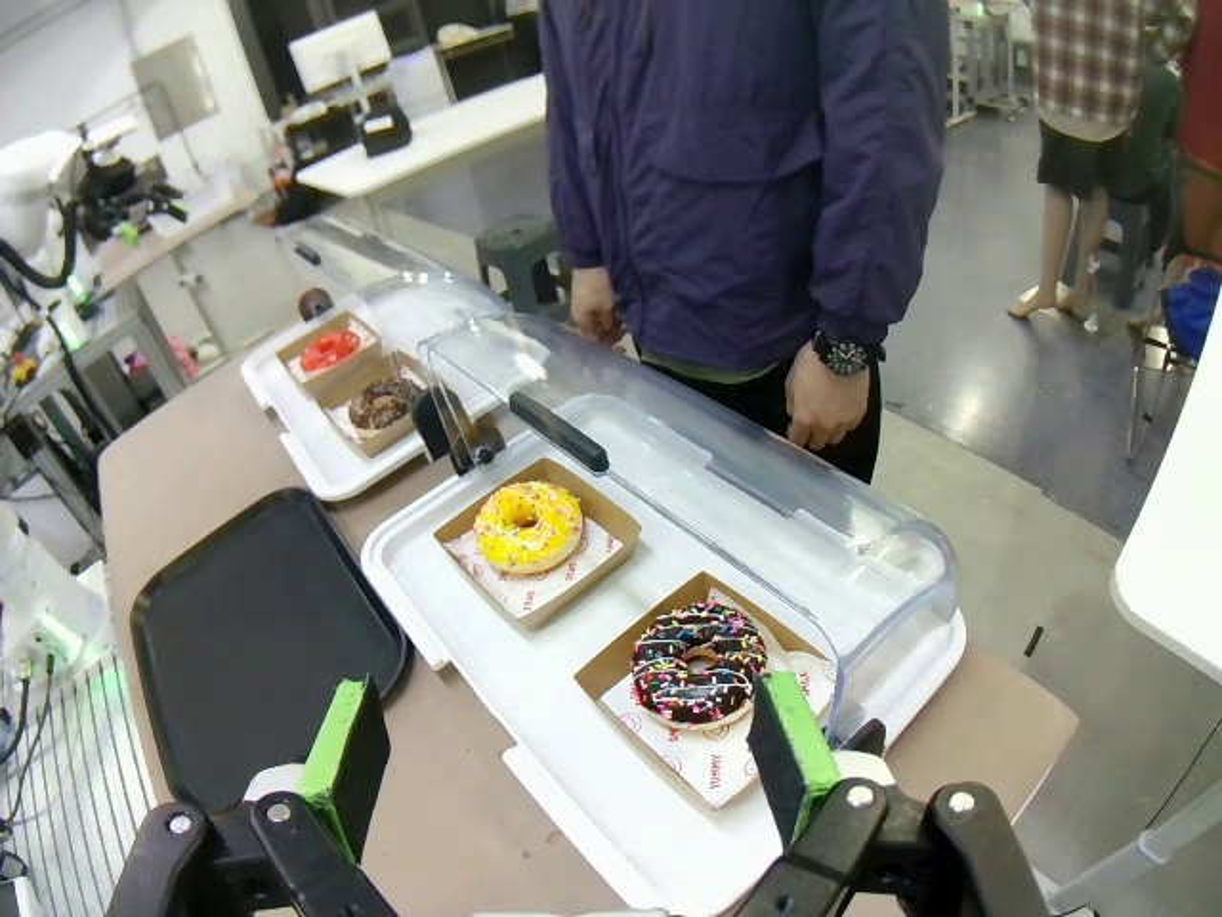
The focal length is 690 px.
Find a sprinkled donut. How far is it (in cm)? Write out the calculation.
Pixel: (694, 698)
Endpoints: (632, 664), (764, 664)
Apparent size = 764 - 632 = 132 px
Actual size: about 9.0 cm
Depth = focal length * actual size / apparent size = 690 * 9.0 / 132 = 47.0 cm
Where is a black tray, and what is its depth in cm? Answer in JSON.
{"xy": [252, 625], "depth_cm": 60.6}
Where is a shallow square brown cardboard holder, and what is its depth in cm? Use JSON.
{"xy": [596, 505], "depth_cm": 60.9}
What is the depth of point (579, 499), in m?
0.621
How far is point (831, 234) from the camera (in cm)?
54.3
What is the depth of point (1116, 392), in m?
1.741
